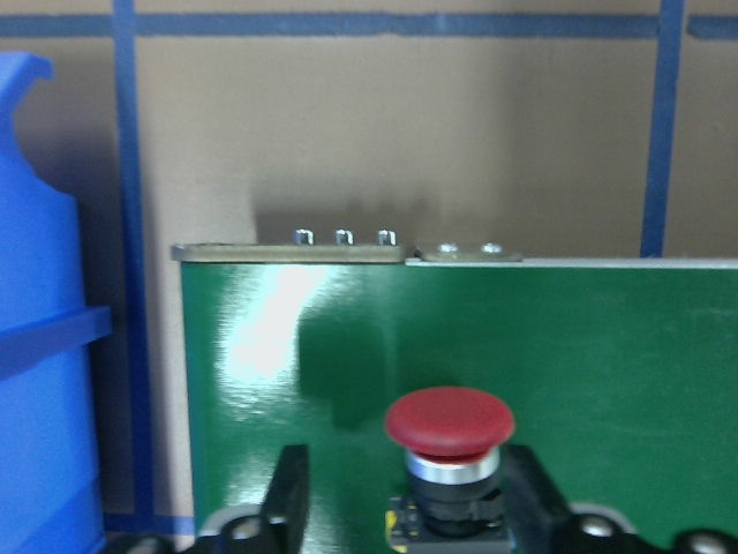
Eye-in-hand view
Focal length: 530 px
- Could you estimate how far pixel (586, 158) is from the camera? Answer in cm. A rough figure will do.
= 24
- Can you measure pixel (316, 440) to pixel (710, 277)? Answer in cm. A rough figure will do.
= 14
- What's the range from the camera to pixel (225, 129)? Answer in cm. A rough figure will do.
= 25
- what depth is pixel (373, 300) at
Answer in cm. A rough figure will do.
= 18
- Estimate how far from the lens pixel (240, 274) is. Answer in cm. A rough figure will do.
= 18
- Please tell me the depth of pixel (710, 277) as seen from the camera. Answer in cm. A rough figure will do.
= 18
